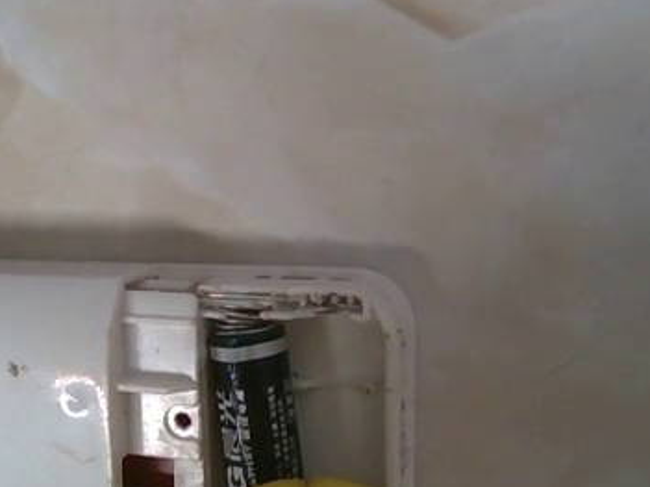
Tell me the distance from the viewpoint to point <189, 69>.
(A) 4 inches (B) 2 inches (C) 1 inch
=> (A) 4 inches
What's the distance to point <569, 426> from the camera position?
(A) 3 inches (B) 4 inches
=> (B) 4 inches
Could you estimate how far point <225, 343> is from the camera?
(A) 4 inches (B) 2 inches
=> (A) 4 inches
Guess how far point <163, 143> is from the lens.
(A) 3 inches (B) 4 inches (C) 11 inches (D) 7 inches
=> (B) 4 inches
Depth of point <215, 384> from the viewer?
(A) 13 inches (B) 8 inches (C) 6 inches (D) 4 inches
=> (D) 4 inches
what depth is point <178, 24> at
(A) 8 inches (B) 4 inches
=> (B) 4 inches
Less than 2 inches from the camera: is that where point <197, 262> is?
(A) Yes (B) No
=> (B) No
